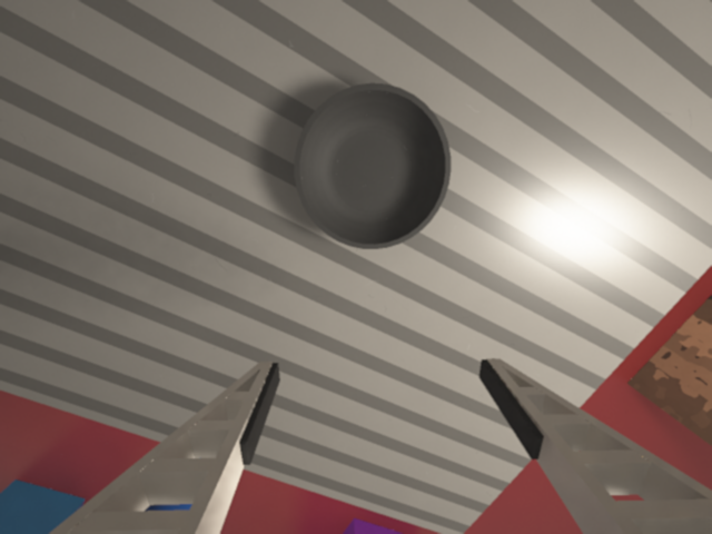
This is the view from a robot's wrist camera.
Question: Work out whether the bowl at column 372, row 166 or the spot at column 470, row 286 is the more distant one.
Answer: The spot at column 470, row 286.

Question: Need depth of the spot at column 611, row 107 from the camera.
Answer: Approximately 0.168 m.

Question: From the camera, how far is the spot at column 460, row 160?
Answer: Approximately 0.174 m.

Question: I'd like to know the distance between the bowl at column 372, row 166 and the spot at column 470, row 286.
Answer: Approximately 0.106 m.

Question: Distance of the spot at column 106, row 150 from the lens?
Answer: Approximately 0.165 m.

Question: Find the distance between the spot at column 464, row 209 and the camera.
Answer: Approximately 0.183 m.

Question: the depth at the spot at column 323, row 176?
Answer: Approximately 0.168 m.

